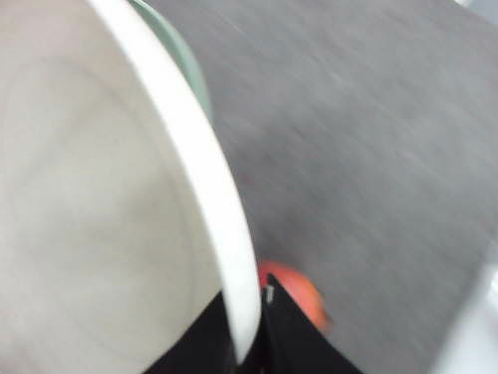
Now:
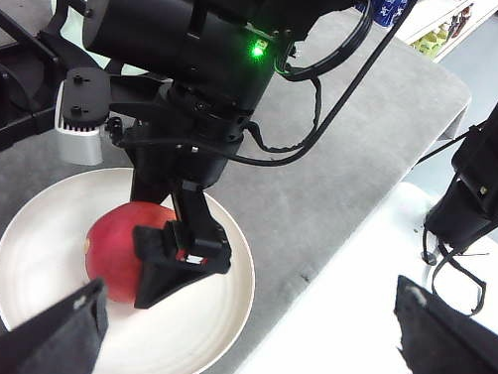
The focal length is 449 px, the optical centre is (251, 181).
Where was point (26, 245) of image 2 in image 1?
out of view
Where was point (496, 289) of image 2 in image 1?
out of view
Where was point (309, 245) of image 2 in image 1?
out of view
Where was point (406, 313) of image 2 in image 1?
on the gripper
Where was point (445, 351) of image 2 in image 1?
on the gripper
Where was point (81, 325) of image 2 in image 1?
on the gripper
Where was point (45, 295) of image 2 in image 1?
out of view
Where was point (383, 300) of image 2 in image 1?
out of view
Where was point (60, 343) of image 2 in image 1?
on the gripper
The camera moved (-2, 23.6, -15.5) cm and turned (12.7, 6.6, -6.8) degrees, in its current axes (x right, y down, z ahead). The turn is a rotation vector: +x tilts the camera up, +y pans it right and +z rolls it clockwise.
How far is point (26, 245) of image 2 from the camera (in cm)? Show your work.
Match in image 1: out of view, so can't triangulate
Depth ~ 35.6 cm
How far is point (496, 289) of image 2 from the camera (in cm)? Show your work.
Match in image 1: out of view, so can't triangulate
Depth ~ 51.2 cm
